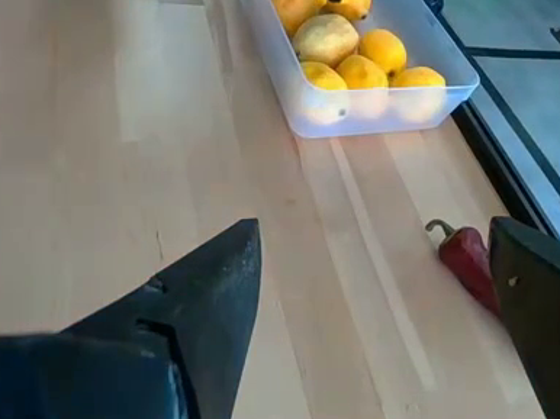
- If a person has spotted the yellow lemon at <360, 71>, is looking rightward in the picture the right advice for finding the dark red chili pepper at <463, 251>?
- yes
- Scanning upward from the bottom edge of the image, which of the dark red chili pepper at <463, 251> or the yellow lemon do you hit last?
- the yellow lemon
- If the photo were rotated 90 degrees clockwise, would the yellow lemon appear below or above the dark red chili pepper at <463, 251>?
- above
